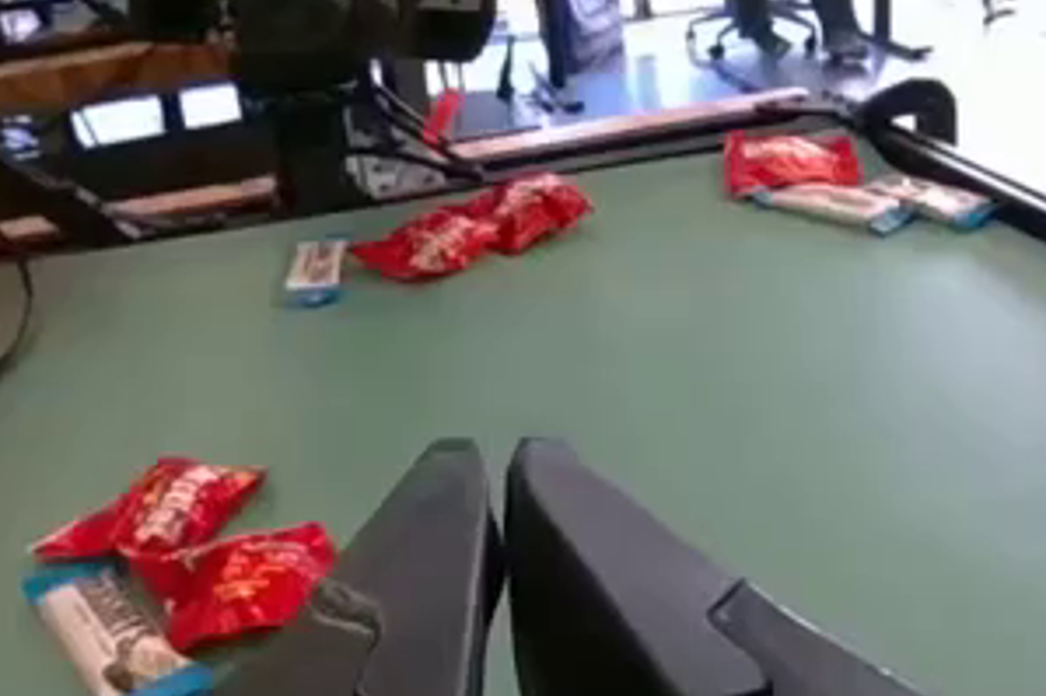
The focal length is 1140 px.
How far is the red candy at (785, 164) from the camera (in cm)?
66.0
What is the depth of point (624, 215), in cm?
67.1
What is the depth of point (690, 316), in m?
0.532
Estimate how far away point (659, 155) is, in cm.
76.8
